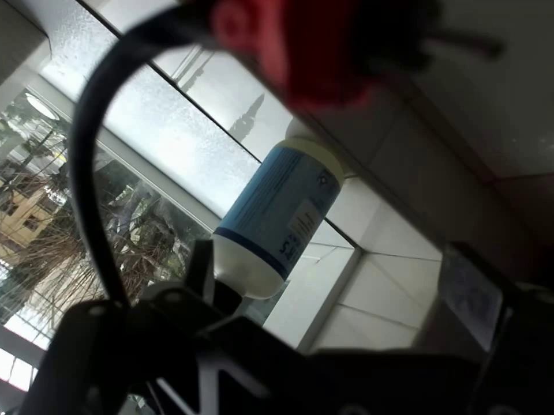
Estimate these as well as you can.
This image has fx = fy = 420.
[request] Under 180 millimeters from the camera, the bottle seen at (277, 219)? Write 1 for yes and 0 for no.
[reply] 0
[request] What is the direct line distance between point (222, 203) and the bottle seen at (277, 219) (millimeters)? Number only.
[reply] 340
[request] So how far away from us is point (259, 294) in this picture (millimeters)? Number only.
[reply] 310
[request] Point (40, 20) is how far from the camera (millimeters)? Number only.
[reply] 424
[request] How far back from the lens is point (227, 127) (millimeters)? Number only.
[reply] 399
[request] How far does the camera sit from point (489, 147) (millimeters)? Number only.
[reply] 374
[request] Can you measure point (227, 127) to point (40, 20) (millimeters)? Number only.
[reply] 233
